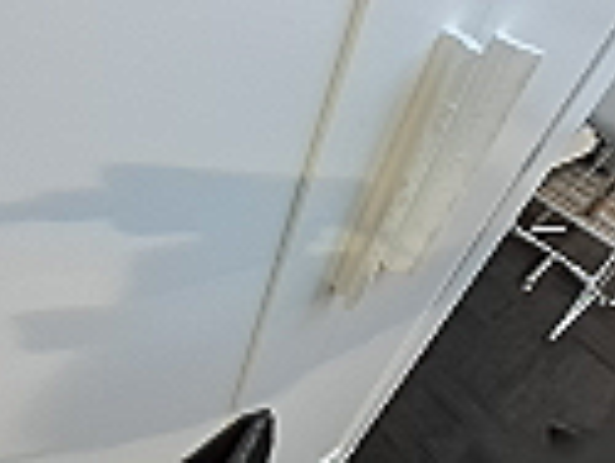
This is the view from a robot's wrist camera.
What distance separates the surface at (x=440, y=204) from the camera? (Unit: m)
0.350
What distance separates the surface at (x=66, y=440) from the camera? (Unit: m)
0.281
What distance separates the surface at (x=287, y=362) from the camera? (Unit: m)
0.447
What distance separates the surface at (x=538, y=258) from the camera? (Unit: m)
2.155
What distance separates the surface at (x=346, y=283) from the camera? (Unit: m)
0.352
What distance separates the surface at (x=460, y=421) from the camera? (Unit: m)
1.334
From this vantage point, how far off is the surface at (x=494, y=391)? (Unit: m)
1.453
